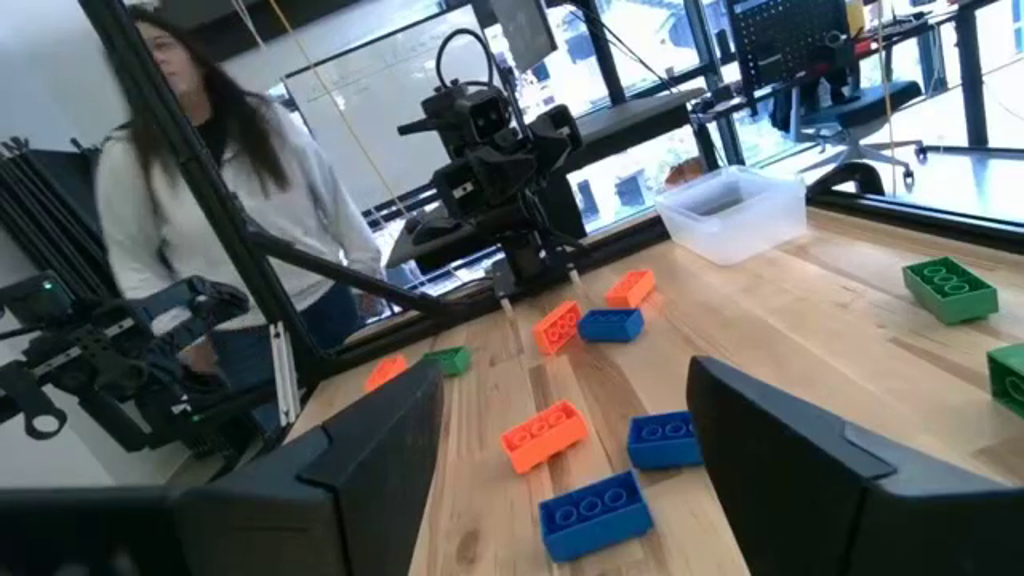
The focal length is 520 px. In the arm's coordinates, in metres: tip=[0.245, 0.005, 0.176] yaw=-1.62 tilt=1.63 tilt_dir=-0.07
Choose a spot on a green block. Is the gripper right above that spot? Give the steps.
Green block: pixel (954, 295)
Where the gripper would land: below the image
Error right in the image ≈ 0.251 m
Error up in the image ≈ 0.250 m
Image right, in the arm's axes = (cos(yaw), sin(yaw)) = (cos(-1.62), sin(-1.62)) = (-0.049, -0.999)
Image up, in the arm's axes = (-sin(yaw), cos(yaw)) = (0.999, -0.049)
Move = error right × image right + error up × image up = 0.251 × (-0.049, -0.999) + 0.250 × (0.999, -0.049) = (0.237, -0.263) m
New position = tip + move = (0.245, 0.005) + (0.237, -0.263) = (0.482, -0.258) m
Length of the move = √(0.237² + (-0.263)²) = 0.354 m
Lined up (within 0.02 m)? 0.354 ≥ 0.02, so no
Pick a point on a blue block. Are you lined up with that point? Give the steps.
Blue block: pixel (596, 517)
Where the gripper would land: below the image
Error right in the image ≈ -0.032 m
Error up in the image ≈ 0.158 m
Image right, in the arm's axes = (cos(yaw), sin(yaw)) = (cos(-1.62), sin(-1.62)) = (-0.049, -0.999)
Image up, in the arm's axes = (-sin(yaw), cos(yaw)) = (0.999, -0.049)
Move = error right × image right + error up × image up = -0.032 × (-0.049, -0.999) + 0.158 × (0.999, -0.049) = (0.159, 0.024) m
New position = tip + move = (0.245, 0.005) + (0.159, 0.024) = (0.404, 0.029) m
Length of the move = √(0.159² + 0.024²) = 0.161 m
Lined up (within 0.02 m)? 0.161 ≥ 0.02, so no
